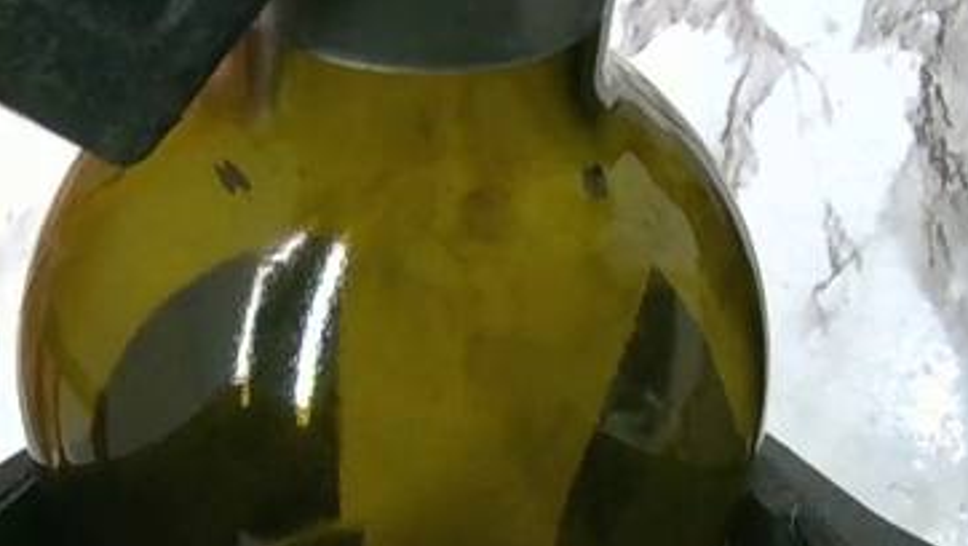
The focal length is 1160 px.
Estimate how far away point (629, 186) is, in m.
0.094
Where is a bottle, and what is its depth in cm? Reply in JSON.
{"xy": [394, 349], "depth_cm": 8.8}
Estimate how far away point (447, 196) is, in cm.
8.5
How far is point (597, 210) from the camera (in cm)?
9.1
